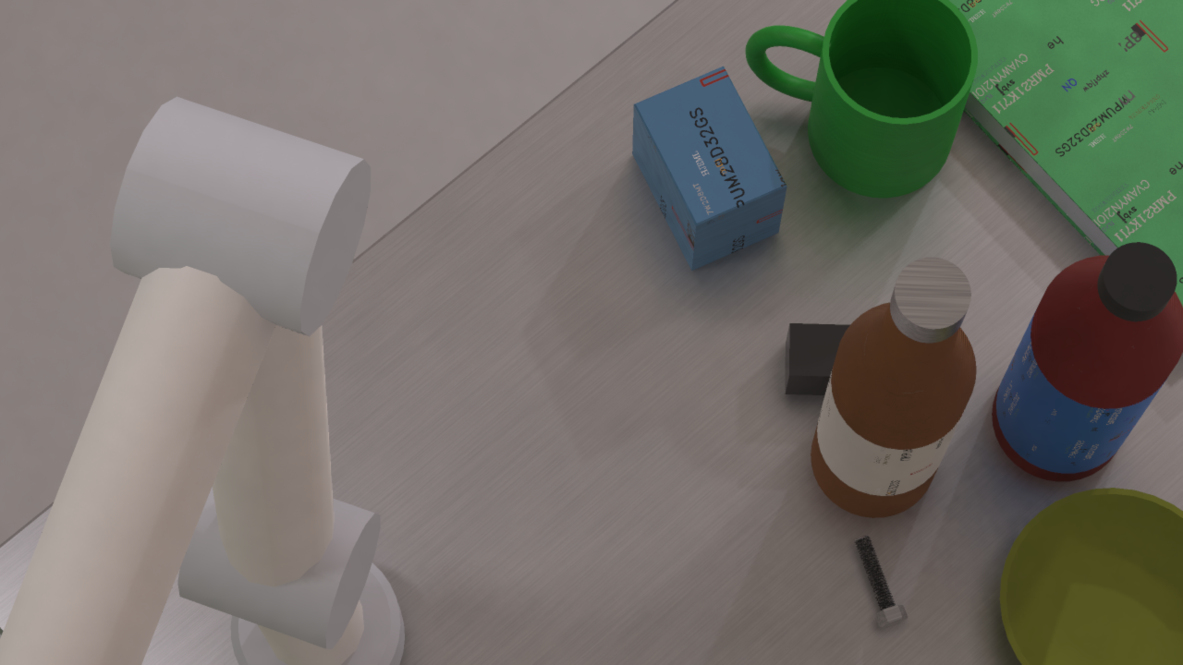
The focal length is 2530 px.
[request] Between the block near (811, 356) and the box near (708, 168), what's the distance, in centimeters?
[reply] roughly 10.1 cm
[request] Guess how far the box near (708, 168) is from the lens. Use centimeters.
[reply] roughly 119.2 cm
[request] What distance is the mug near (884, 78) from the camera at, in centimeters?
[reply] roughly 127.0 cm
[request] How far is the block near (811, 356) from where the picture was taken, in centimeters?
[reply] roughly 119.5 cm
[request] In this picture, how far from the camera is the spot at (1010, 441), in centimeters?
[reply] roughly 119.2 cm
